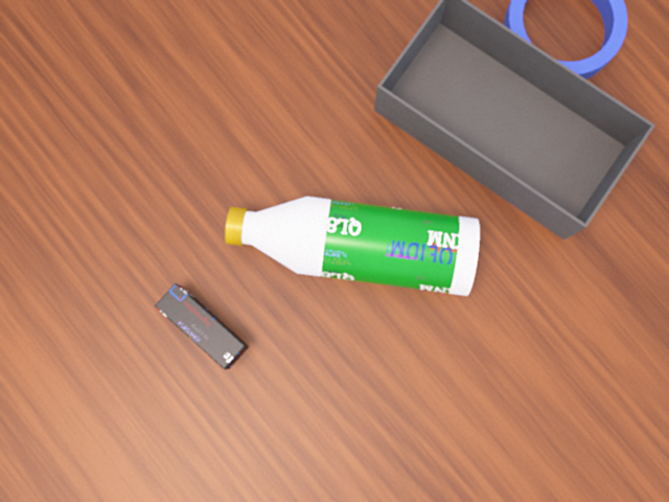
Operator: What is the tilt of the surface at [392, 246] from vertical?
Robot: About 82 deg.
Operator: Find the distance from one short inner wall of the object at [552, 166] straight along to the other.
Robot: About 18.8 centimetres.
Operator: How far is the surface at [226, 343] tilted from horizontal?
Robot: About 0 deg.
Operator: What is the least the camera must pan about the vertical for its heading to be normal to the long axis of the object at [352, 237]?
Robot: About 8 deg.
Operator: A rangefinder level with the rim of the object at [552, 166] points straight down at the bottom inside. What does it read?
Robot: About 5.9 centimetres.
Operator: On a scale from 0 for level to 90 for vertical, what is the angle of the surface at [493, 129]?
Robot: About 0 deg.
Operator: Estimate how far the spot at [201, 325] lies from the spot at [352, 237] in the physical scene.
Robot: About 13.7 centimetres.
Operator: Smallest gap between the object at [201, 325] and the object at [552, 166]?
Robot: About 21.7 centimetres.
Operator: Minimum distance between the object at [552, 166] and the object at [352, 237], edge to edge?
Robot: About 3.5 centimetres.
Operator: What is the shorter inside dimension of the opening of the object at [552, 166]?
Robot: About 9.4 centimetres.
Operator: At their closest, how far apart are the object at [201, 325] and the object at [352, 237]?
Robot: About 4.9 centimetres.
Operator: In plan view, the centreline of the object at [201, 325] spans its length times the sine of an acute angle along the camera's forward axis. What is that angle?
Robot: About 41 deg.
